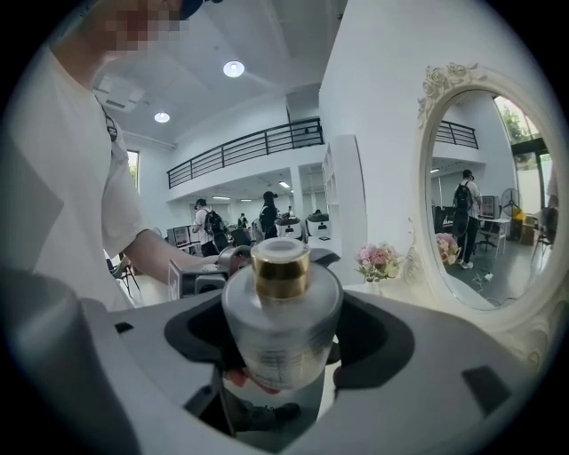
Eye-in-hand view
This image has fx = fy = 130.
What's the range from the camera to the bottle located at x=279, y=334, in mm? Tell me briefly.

The bottle located at x=279, y=334 sits 62 mm from the camera.

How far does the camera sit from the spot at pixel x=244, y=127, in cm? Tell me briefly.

From where the picture was taken, the spot at pixel x=244, y=127 is about 344.0 cm away.

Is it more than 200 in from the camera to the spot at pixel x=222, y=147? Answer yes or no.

no

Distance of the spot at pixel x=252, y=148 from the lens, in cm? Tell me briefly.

Measured from the camera, the spot at pixel x=252, y=148 is 348.6 cm away.

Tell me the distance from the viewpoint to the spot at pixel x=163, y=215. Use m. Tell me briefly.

The spot at pixel x=163, y=215 sits 4.159 m from the camera.

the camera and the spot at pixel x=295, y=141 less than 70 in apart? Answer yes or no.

no

